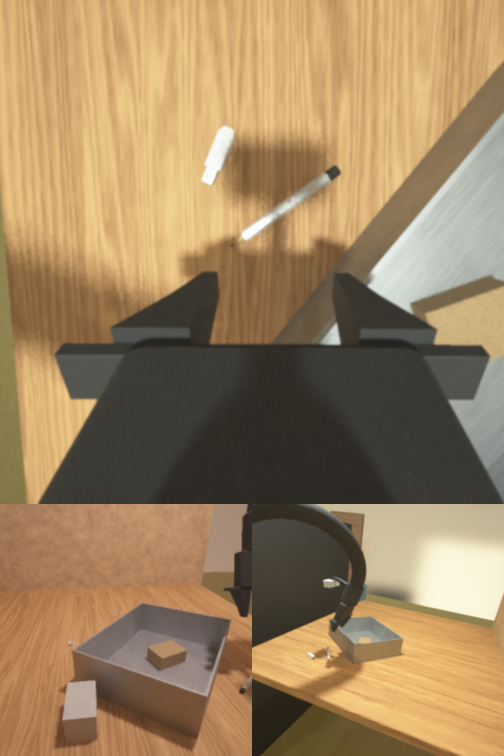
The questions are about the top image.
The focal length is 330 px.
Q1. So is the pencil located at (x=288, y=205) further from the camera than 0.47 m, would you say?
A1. No

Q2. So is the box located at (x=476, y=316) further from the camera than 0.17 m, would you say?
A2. Yes

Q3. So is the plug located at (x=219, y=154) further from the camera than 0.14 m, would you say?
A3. Yes

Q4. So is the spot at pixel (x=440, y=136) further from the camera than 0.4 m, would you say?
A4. No

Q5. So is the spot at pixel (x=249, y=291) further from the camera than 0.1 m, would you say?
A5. Yes

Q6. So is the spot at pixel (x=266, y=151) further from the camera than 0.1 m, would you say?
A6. Yes

